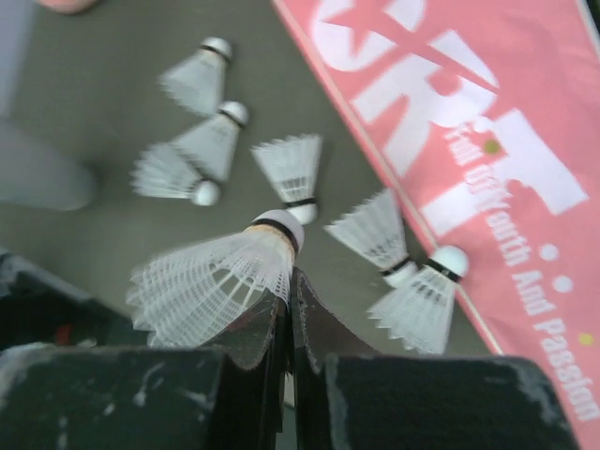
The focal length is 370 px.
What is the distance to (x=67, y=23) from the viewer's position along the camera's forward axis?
517 millimetres

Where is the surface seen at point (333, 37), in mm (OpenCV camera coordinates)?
(31, -175, 334)

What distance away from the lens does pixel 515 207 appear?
0.861 feet

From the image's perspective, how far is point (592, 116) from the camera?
0.841ft

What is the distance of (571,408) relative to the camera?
0.25 m

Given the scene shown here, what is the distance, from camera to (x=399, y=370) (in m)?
0.03

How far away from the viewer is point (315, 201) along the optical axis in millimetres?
347

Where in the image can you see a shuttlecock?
(217, 277)

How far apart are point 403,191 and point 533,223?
0.317 ft

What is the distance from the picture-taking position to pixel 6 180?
340mm

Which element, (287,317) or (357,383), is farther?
(287,317)

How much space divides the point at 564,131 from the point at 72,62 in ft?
1.92

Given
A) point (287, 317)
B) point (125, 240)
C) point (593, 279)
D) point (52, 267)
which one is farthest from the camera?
point (52, 267)

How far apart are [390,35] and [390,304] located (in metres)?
0.23

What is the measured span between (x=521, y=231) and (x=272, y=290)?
22.0 cm

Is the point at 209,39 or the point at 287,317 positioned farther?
the point at 209,39

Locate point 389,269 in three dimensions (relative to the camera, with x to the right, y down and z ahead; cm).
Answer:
(7.1, 3.3, 29.0)

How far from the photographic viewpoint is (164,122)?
1.411ft
